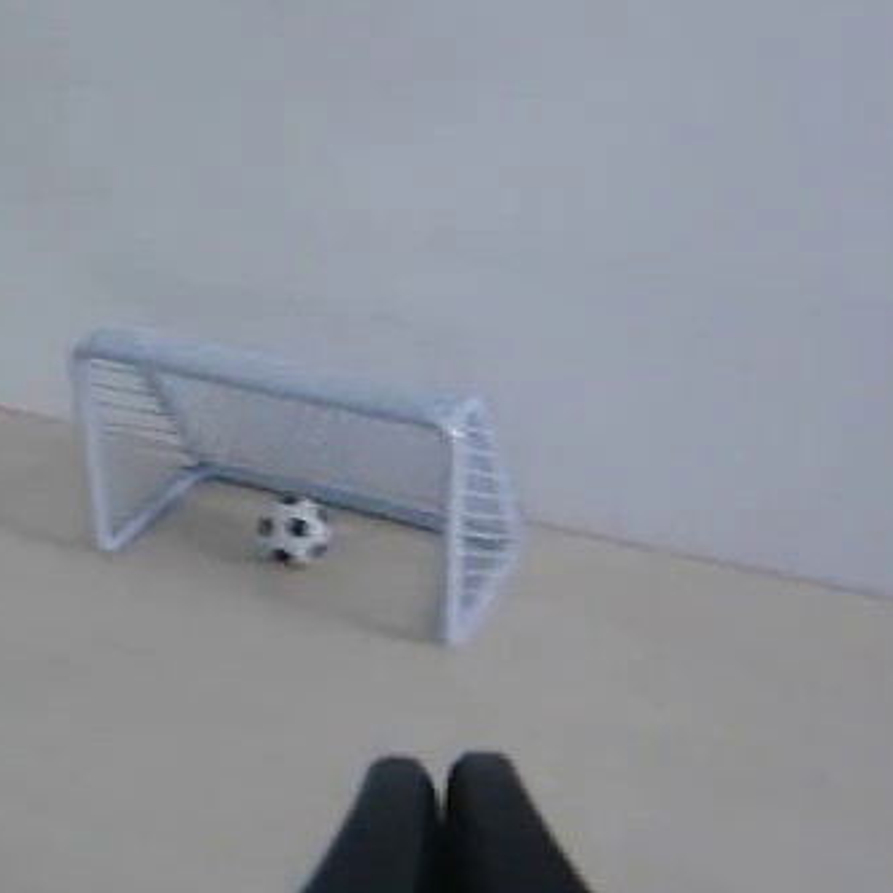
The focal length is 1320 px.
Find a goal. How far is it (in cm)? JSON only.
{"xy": [280, 387], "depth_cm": 59.3}
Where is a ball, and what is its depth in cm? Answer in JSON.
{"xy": [293, 529], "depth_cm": 68.4}
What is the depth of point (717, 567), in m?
0.675
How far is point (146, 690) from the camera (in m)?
0.598
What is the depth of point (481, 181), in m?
0.609
